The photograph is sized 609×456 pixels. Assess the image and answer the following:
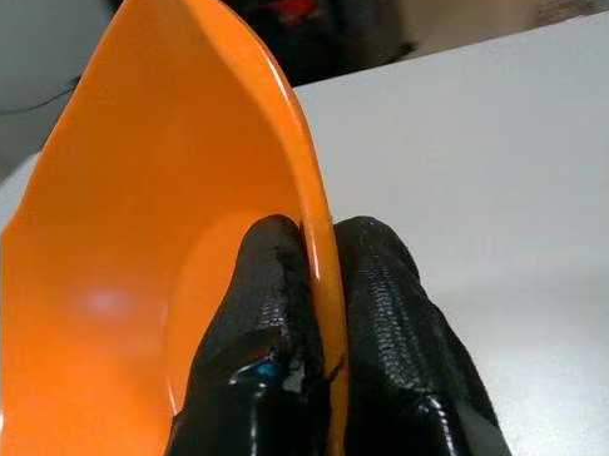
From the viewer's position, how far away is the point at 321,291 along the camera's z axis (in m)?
0.073

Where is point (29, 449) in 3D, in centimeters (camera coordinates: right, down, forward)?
(-9.8, 7.8, 18.0)

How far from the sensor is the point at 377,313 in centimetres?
6.7

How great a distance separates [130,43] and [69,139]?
0.166 feet

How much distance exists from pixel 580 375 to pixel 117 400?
18.1 cm

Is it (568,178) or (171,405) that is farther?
(568,178)

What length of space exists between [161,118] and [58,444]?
12.4cm

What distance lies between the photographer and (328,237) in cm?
7.6

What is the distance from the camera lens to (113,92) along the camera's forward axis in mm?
149

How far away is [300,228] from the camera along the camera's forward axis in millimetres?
82

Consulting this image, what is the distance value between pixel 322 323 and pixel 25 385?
0.164 meters

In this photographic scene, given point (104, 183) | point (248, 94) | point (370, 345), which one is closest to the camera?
point (370, 345)

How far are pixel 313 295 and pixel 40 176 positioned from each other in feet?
0.471

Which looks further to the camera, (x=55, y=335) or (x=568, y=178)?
(x=568, y=178)

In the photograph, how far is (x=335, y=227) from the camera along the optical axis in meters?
0.087

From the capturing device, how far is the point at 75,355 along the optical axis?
19.2 centimetres

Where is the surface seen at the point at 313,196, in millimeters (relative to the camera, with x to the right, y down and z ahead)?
(1, -5, 79)

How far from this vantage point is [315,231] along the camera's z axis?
76 millimetres

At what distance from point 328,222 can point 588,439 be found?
0.173m

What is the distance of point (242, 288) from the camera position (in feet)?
0.229

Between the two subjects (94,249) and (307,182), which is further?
(94,249)

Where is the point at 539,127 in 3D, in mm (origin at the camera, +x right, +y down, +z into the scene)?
(158, -68, 347)

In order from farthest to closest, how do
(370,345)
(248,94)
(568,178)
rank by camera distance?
(568,178) → (248,94) → (370,345)
